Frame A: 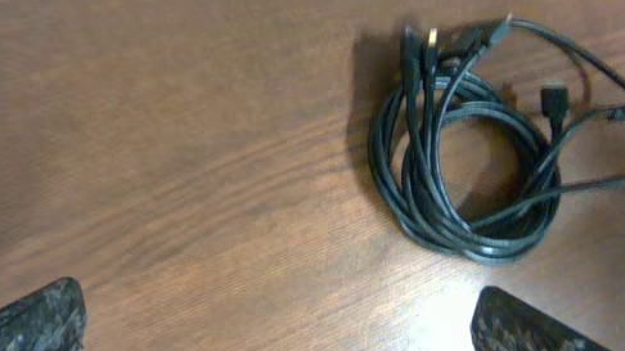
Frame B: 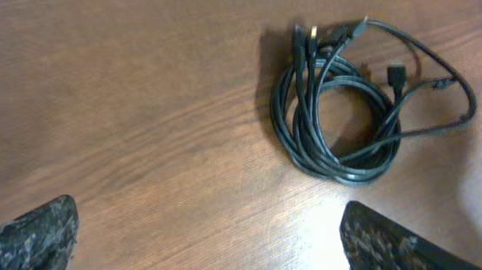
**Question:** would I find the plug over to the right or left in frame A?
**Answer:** right

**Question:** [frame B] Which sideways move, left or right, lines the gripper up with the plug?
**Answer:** right

